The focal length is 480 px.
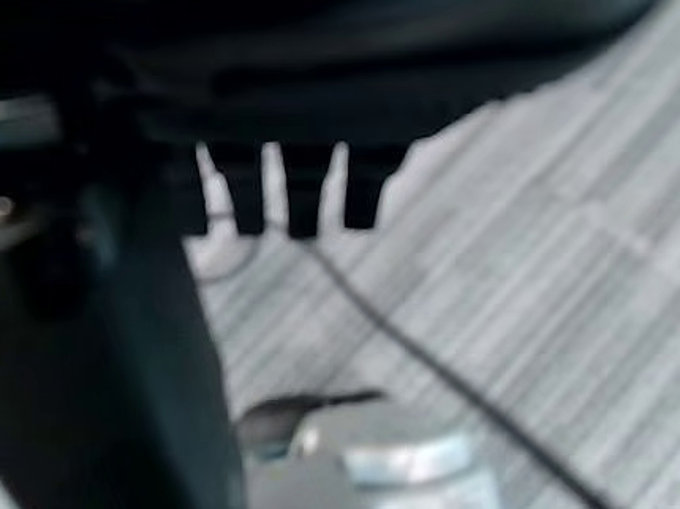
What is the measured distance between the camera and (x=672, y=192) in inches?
26.04

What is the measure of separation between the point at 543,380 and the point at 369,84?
0.629 meters

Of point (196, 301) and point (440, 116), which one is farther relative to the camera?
point (196, 301)

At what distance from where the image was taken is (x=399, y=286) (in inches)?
24.64

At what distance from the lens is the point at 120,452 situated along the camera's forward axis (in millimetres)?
75

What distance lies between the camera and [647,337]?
24.67 inches

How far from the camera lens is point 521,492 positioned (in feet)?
1.963

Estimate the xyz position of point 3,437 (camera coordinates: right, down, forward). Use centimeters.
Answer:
(-5.0, 2.7, 6.8)

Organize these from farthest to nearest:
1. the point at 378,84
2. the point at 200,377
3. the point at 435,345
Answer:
the point at 435,345 > the point at 200,377 > the point at 378,84

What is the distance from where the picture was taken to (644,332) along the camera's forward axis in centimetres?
62.7

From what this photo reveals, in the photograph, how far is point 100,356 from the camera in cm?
6.5

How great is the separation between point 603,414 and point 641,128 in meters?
0.380

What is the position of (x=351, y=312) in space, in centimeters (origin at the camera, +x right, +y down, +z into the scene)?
(1.4, 7.3, 61.2)

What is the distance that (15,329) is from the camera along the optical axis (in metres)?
0.059

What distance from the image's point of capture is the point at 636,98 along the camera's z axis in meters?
0.682

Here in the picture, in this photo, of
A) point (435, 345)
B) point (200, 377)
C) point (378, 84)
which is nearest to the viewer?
point (378, 84)

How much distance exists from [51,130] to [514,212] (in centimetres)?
64.8

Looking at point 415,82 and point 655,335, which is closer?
point 415,82

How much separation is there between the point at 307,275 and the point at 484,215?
0.247 m

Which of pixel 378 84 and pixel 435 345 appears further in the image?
pixel 435 345

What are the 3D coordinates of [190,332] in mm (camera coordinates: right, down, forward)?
(-28, 15, 88)

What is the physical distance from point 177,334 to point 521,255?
24.18 inches

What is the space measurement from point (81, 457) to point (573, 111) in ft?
2.415
